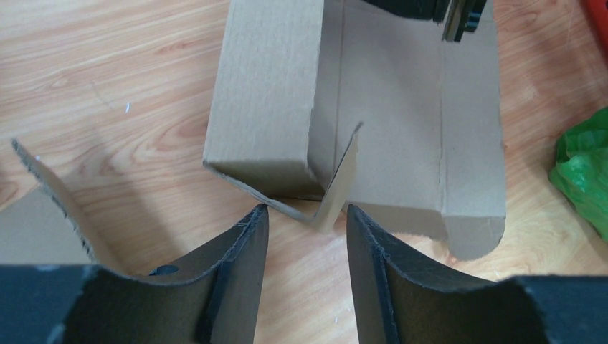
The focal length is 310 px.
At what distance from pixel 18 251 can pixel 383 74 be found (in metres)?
0.285

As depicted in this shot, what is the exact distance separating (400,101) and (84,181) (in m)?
0.241

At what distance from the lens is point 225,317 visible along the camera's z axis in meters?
0.071

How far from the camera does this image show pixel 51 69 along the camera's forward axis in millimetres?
216

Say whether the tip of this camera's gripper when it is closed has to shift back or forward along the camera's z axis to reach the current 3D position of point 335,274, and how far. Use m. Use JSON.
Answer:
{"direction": "forward", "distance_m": 0.072}

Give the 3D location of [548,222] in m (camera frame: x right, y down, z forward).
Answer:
(0.204, 0.041, 0.261)

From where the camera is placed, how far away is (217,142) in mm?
139

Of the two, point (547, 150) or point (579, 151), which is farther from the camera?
point (547, 150)

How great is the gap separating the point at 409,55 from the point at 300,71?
0.553 feet

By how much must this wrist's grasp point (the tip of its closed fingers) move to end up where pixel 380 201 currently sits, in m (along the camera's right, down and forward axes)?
(0.055, 0.003, 0.087)

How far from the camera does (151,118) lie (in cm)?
22.1

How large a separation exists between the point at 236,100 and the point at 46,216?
15.6 cm

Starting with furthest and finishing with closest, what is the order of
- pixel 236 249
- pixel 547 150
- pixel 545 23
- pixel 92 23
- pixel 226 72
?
pixel 545 23 → pixel 547 150 → pixel 92 23 → pixel 226 72 → pixel 236 249

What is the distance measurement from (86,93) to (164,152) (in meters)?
0.069

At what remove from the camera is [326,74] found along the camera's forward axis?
0.830 ft

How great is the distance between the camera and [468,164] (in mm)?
251

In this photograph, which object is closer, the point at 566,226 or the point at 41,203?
the point at 41,203

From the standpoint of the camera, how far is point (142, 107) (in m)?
0.222

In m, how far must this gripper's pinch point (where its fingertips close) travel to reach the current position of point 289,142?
0.037

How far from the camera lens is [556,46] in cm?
30.5

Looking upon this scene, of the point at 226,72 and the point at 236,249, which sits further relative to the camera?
the point at 226,72

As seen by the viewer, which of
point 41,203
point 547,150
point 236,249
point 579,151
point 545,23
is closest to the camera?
point 236,249

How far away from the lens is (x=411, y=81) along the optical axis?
0.866 ft

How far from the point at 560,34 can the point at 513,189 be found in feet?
0.590

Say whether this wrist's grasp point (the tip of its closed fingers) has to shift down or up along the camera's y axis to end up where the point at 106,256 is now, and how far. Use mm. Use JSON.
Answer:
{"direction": "down", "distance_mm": 28}

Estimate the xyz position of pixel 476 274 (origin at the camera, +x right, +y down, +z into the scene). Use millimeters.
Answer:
(130, 78, 240)

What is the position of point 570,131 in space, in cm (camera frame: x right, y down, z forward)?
(23.4, -3.9, 27.4)
